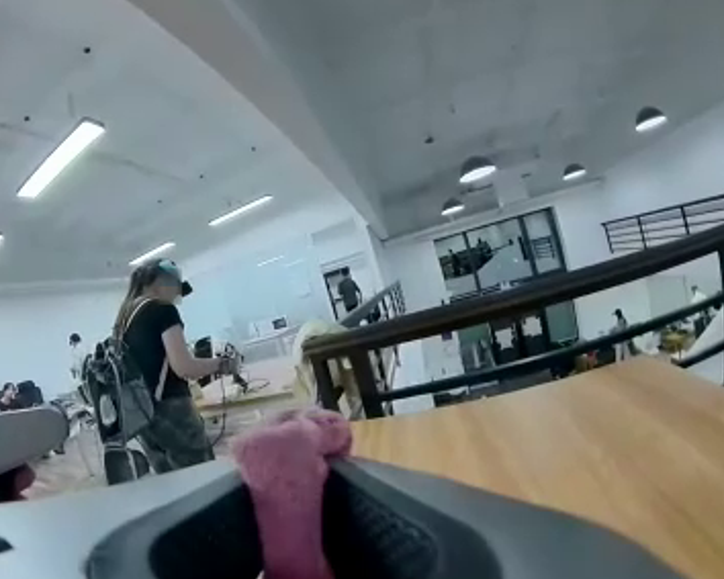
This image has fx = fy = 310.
**distance camera pixel (336,60)
Tell me briefly.**
In this image, the depth of pixel (336,60) is roughly 2.84 meters.

**Please report the distance between the lens and pixel (481,336). Tell me briefly.**
Pixel (481,336) is at a depth of 7.36 meters.

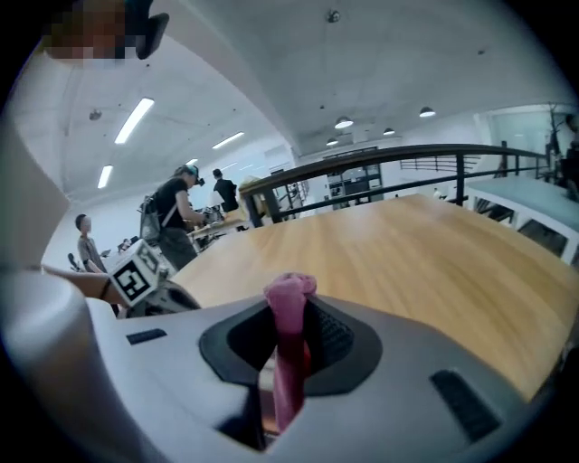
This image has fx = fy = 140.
**distance camera pixel (378,204)
Tell me briefly.**
In this image, the depth of pixel (378,204) is roughly 0.58 meters.

**Please report the distance between the lens and pixel (246,205). Tell me briefly.**
Pixel (246,205) is at a depth of 0.88 meters.

